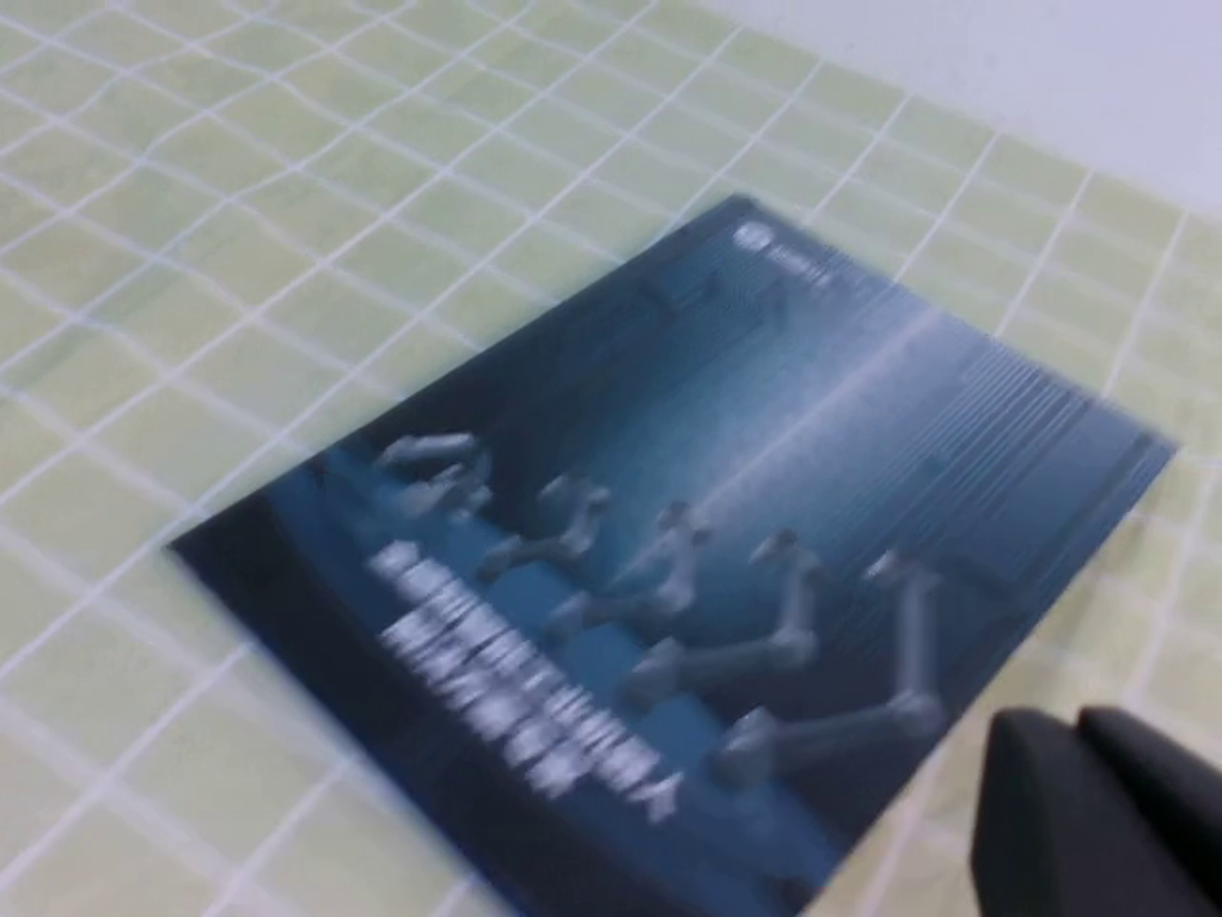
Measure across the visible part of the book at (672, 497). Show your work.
Real size ~ 20.9 cm
Edge pixels: (515, 332), (921, 760)
Size in the image = sqrt((921 - 515)**2 + (760 - 332)**2) = 590 px
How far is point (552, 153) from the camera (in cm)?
50.8
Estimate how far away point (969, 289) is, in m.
0.486
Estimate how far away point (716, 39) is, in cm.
58.0
